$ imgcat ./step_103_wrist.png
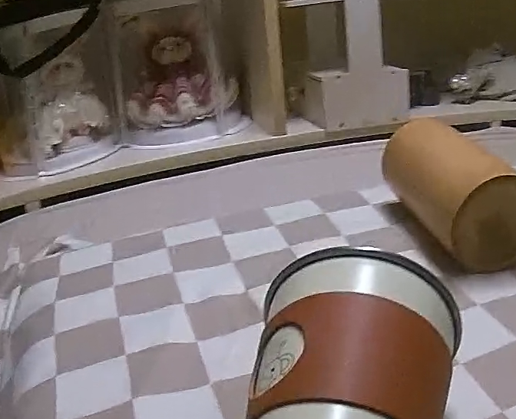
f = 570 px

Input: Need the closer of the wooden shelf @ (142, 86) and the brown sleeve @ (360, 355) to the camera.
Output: It's the brown sleeve.
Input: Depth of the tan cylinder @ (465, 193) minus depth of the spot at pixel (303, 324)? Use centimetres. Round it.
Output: I'd say 13 centimeters.
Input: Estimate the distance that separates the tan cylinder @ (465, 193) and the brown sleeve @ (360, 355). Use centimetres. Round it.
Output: I get 18 centimeters.
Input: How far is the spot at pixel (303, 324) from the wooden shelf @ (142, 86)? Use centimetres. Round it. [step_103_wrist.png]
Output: Roughly 67 centimeters.
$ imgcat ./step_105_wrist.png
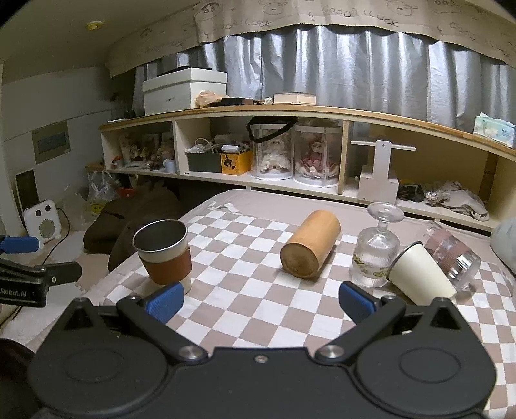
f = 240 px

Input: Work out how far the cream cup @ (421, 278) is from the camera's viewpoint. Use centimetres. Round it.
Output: Approximately 28 centimeters.
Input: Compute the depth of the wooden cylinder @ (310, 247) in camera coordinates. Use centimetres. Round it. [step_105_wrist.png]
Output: 35 centimeters.
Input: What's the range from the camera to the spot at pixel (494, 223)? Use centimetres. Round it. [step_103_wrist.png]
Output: Close to 33 centimeters.
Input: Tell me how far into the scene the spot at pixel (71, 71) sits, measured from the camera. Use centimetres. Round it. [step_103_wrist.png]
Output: Close to 75 centimeters.
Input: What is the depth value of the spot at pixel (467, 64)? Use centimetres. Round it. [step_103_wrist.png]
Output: Approximately 92 centimeters.
